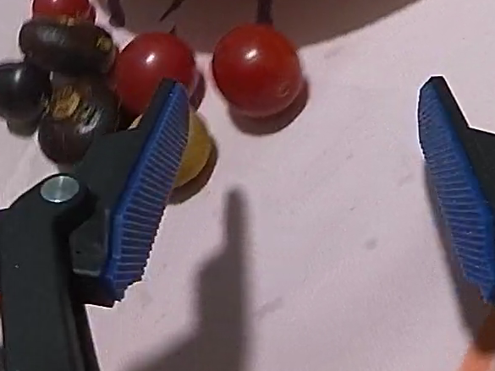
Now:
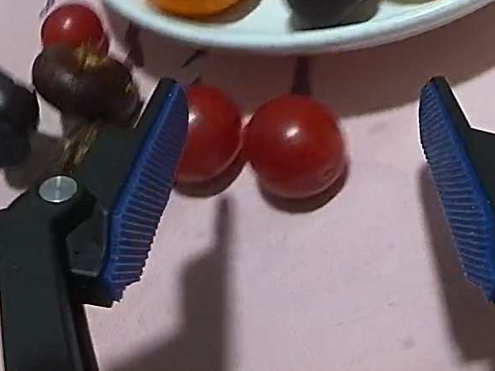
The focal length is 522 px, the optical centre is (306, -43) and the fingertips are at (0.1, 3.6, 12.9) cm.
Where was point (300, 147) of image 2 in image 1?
[259, 66]
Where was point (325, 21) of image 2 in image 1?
out of view
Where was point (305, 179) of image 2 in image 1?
[266, 97]
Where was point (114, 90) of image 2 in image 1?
[92, 43]
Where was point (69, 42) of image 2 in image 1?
[57, 13]
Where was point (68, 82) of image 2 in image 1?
[52, 40]
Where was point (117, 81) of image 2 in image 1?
[95, 37]
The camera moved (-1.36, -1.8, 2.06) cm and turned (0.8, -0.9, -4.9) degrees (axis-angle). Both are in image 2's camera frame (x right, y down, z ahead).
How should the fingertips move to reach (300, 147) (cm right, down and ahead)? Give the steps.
Match in image 1: (259, 66)
Lens distortion: too large to triangulate
Estimated depth ≈ 13.5 cm
Right of the camera ≈ -0.1 cm
Down from the camera ≈ 5.1 cm
Offset = (right, down, depth) - fingertips = (-0.1, 5.1, 13.5) - (0.1, 3.6, 12.9) = (-0.2, 1.5, 0.6) cm
Is that point where the fingertips would close? maybe
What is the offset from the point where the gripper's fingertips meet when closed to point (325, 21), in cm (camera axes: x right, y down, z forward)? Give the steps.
Match in image 1: out of view, so can't triangulate
Estimated depth ≈ 16.9 cm
Right of the camera = (x - centre x) · depth / focal length = (325 - 306) · 16.9 / 522 = 0.6 cm
Down from the camera = (y - centre y) · depth / focal length = (21 - (-43)) · 16.9 / 522 = 2.1 cm
Offset = (right, down, depth) - fingertips = (0.6, 2.1, 16.9) - (0.1, 3.6, 12.9) = (0.5, -1.5, 4.0) cm
Is that point where the fingertips would close? no
